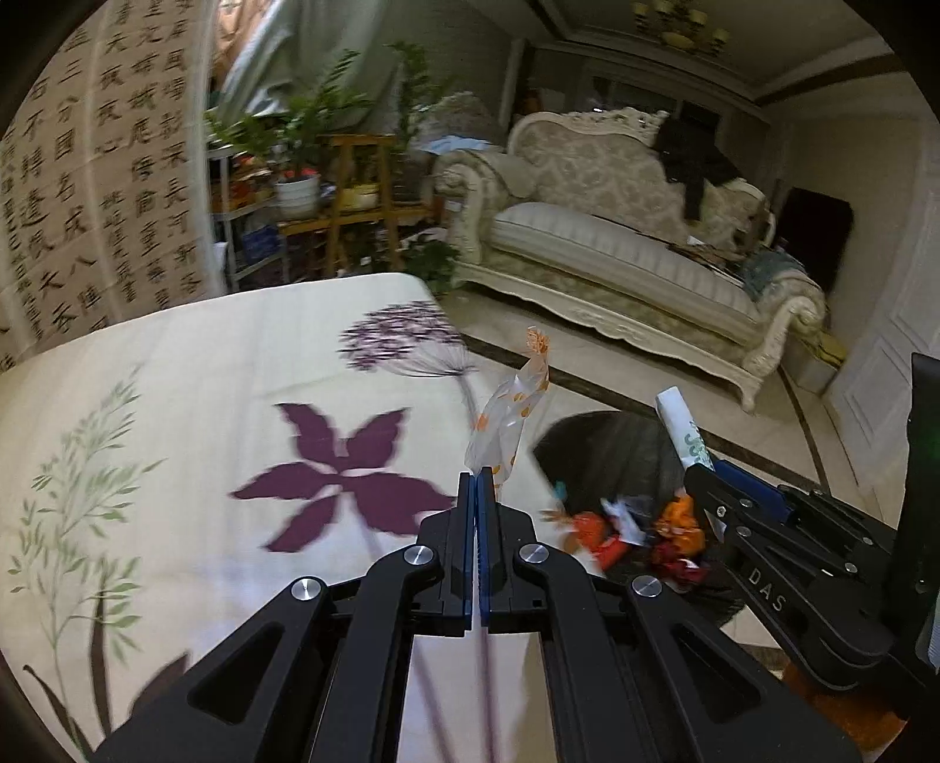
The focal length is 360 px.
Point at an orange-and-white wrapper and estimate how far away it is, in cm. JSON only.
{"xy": [494, 444], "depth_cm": 12.8}
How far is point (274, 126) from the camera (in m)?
0.822
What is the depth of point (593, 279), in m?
1.382
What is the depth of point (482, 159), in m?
1.296
